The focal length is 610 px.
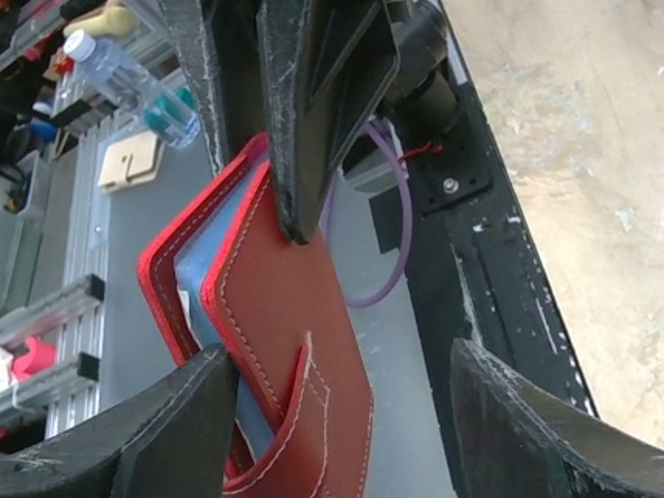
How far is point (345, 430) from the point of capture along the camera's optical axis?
0.634ft

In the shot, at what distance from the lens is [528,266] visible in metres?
0.481

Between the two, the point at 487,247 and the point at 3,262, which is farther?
the point at 3,262

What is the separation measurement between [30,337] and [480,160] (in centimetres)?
62.4

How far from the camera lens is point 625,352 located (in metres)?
0.415

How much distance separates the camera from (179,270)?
0.140m

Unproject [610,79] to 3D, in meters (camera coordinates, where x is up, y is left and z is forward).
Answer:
(0.143, -0.236, 0.515)

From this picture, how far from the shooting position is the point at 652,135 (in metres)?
0.472

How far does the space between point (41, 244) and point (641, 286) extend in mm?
2614

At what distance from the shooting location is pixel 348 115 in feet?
0.650

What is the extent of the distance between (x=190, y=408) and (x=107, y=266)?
0.741 metres

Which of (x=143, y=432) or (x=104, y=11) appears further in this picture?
(x=104, y=11)

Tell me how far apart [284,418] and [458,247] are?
0.391 meters

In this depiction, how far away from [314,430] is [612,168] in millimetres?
405

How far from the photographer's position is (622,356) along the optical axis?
1.362 ft

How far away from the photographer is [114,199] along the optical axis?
85.2cm

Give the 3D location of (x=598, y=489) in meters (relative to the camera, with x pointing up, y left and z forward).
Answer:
(-0.024, -0.026, 0.059)

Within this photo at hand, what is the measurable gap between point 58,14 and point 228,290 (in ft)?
4.718

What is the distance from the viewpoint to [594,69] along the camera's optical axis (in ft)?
1.733

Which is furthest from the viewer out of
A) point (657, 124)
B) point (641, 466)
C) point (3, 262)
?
point (3, 262)

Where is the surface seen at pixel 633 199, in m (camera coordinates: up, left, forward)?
(0.038, -0.230, 0.459)

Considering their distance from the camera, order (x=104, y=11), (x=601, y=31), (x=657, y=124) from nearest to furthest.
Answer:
(x=657, y=124), (x=601, y=31), (x=104, y=11)
